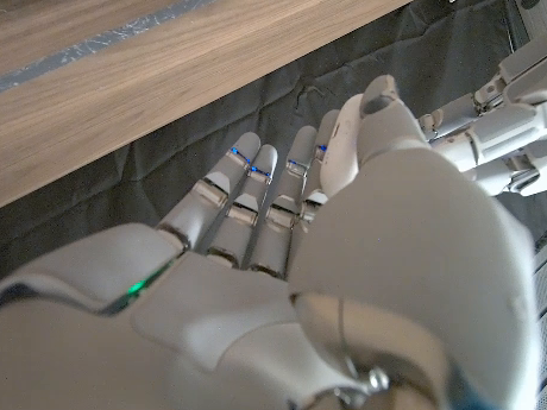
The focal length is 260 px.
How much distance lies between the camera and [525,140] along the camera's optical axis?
12.4cm

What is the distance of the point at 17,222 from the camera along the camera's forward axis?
1.543 feet

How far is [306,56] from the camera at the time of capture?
23.84 inches

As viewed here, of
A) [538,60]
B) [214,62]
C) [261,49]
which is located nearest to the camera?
[538,60]

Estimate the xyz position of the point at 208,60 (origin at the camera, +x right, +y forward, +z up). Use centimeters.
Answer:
(-9.2, 39.1, 19.2)

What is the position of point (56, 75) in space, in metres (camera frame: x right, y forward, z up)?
(-0.209, 0.267, 0.115)

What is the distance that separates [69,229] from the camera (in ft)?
1.59

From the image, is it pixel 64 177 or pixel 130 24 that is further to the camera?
pixel 64 177

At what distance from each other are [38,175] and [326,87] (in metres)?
0.57

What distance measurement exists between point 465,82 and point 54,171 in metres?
1.01

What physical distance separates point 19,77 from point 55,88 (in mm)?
35

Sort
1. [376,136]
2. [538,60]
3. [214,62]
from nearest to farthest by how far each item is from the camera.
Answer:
1. [376,136]
2. [538,60]
3. [214,62]

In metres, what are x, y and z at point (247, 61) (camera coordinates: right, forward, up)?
(-0.043, 0.462, 0.227)

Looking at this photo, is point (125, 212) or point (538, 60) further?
point (125, 212)

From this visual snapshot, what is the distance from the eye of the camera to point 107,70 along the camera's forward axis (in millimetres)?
299

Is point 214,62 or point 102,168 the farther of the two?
point 102,168

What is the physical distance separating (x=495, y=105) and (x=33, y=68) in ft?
1.26

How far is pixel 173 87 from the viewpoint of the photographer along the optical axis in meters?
0.41

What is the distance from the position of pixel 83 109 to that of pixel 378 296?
0.40m

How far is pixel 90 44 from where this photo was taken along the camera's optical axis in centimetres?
25.6

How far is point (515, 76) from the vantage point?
175 mm

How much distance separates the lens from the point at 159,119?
1.570 feet

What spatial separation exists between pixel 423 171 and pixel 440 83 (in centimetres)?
85.7
